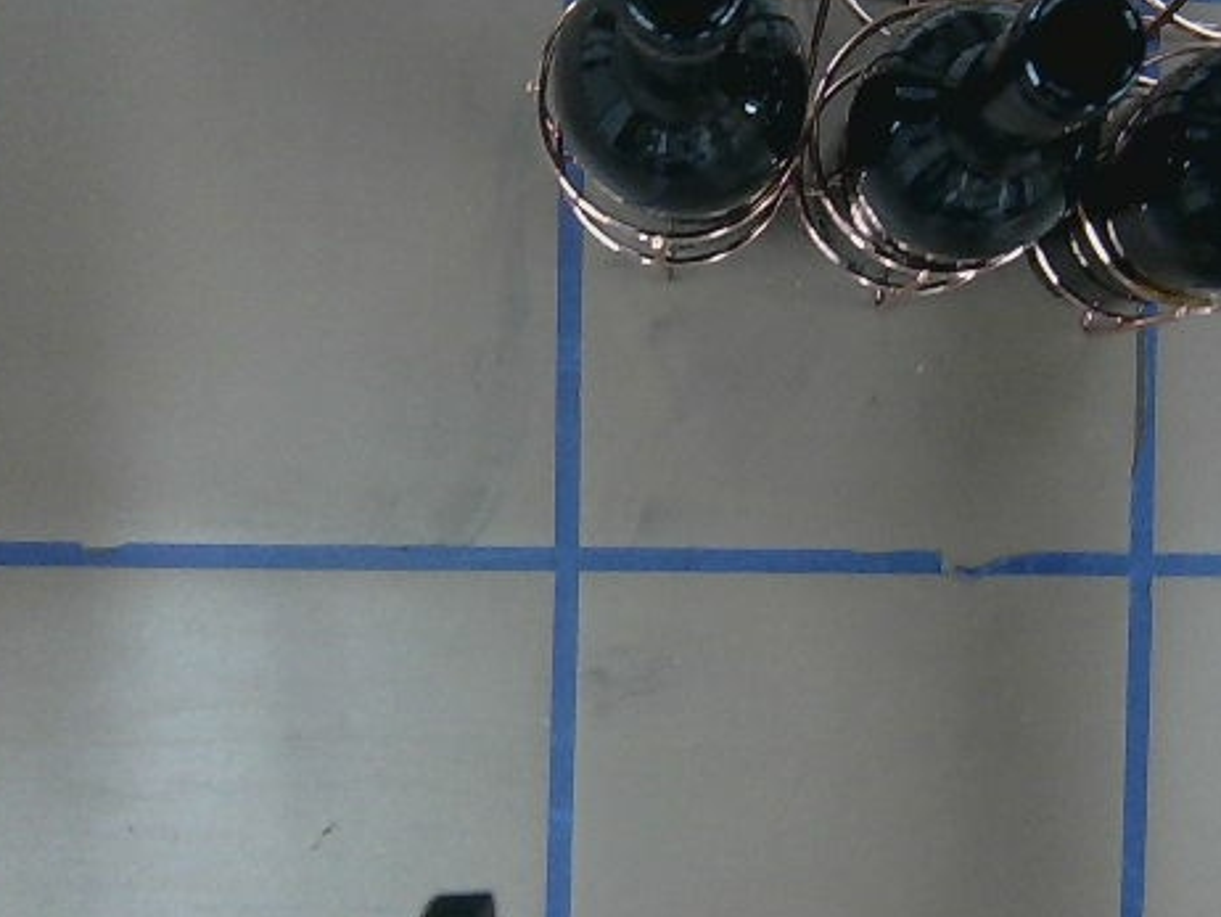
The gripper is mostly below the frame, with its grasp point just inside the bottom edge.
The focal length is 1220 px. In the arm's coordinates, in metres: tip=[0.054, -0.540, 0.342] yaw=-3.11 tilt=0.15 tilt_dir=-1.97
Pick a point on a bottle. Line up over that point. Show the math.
Bottle: at (693, 136)
Spot straight below the gripper: (756, 636)
Error right in the image: about -0.021 m
Error up in the image: about 0.153 m
Image right, in the arm's axes = (cos(yaw), sin(yaw)) = (cos(-3.11), sin(-3.11)) = (-1.000, -0.032)
Image up, in the arm's axes = (-sin(yaw), cos(yaw)) = (0.032, -1.000)
Move = error right * image right + error up * image up = -0.021 * (-1.000, -0.032) + 0.153 * (0.032, -1.000) = (0.026, -0.152) m
New position = tip + move = (0.054, -0.540) + (0.026, -0.152) = (0.080, -0.692) m
Length of the move = sqrt(0.026^2 + (-0.152)^2) = 0.154 m
Lined up already (within 0.02 m)? 0.154 >= 0.02, so no
